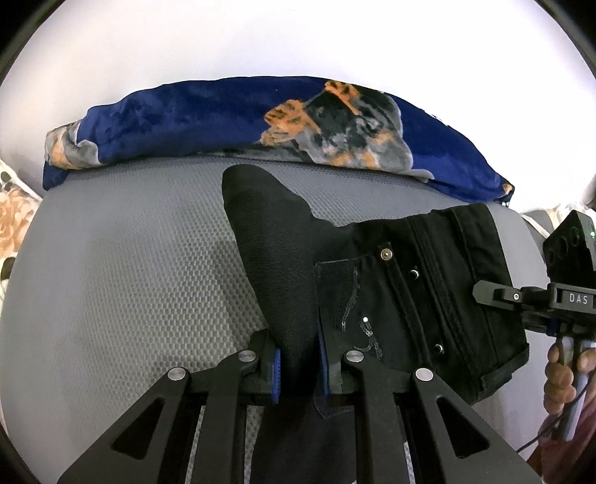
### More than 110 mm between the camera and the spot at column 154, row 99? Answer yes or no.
Yes.

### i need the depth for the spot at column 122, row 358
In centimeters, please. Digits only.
14.5

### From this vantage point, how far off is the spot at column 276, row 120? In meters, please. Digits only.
0.248

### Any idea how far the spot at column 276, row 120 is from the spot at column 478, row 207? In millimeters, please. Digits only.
239

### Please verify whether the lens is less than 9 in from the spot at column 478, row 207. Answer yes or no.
Yes.

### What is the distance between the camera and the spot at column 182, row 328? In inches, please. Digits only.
6.9

